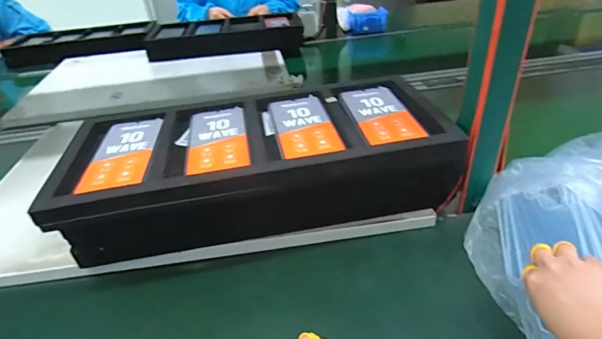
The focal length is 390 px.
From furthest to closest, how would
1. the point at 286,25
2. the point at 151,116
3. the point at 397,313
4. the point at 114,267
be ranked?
the point at 286,25 → the point at 151,116 → the point at 114,267 → the point at 397,313

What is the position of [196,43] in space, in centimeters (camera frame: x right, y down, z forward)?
(-33.0, -40.0, 124.5)

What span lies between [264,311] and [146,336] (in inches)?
5.34

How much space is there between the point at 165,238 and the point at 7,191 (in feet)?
1.233

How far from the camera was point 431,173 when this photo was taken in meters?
0.501

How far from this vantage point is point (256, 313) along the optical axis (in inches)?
18.03

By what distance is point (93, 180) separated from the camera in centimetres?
45.5

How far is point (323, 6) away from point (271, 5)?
44.9 centimetres

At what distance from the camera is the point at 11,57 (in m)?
1.307

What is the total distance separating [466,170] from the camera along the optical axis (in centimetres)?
52.2

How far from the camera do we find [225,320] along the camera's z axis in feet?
1.491

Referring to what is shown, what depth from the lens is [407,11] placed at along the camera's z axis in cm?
221.1

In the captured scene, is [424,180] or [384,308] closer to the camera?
[384,308]

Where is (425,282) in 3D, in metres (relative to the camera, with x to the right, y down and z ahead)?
(0.152, 0.139, 0.480)

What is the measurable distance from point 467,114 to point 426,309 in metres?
0.242

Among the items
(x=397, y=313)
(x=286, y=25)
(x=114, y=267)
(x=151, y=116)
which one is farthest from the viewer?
(x=286, y=25)

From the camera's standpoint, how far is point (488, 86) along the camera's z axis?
45.4cm

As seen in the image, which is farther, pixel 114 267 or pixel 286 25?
pixel 286 25

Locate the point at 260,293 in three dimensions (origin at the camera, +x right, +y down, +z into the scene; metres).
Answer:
(-0.049, 0.151, 0.477)

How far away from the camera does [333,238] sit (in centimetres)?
53.5

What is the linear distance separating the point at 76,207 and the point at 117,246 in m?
0.096

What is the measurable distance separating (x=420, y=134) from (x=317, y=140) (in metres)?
0.127

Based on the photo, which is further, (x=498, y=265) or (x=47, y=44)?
(x=47, y=44)
